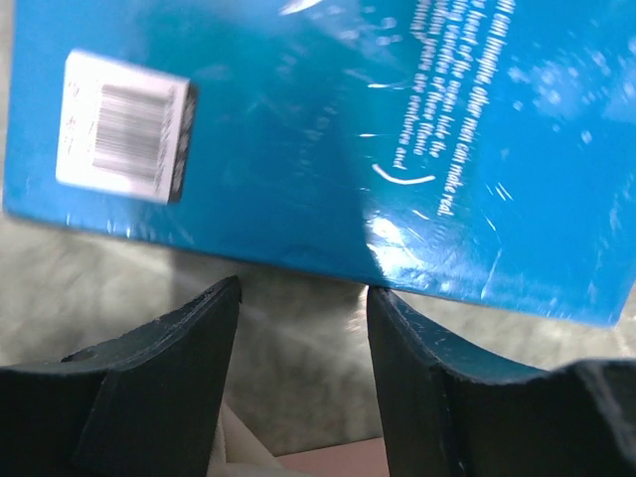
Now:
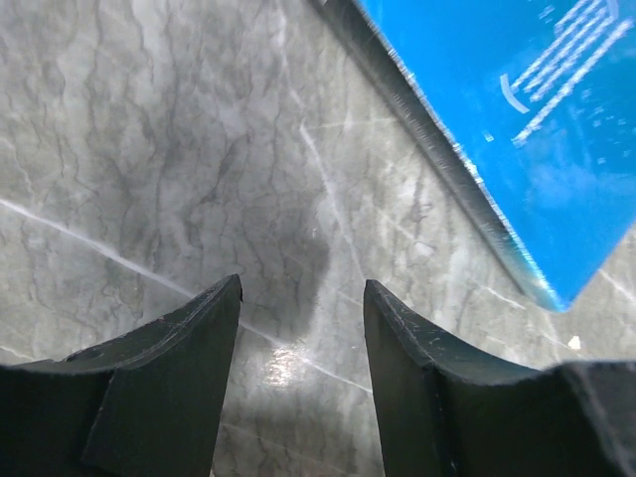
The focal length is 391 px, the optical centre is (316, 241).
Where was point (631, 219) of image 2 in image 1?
out of view
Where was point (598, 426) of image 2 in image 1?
on the gripper
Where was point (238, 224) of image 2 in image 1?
hidden
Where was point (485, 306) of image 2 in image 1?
hidden
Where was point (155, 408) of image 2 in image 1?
on the gripper
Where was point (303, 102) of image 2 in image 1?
hidden
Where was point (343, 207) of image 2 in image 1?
hidden
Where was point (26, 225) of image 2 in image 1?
out of view
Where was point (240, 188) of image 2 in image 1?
hidden
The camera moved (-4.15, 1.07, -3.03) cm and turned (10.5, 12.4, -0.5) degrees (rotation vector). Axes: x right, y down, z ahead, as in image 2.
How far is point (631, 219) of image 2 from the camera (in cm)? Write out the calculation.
Match in image 1: out of view, so can't triangulate
Depth by eye ≈ 20.2 cm
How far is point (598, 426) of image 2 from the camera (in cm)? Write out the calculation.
Match in image 1: it moves with the camera, so can't triangulate
Depth by eye ≈ 3.1 cm
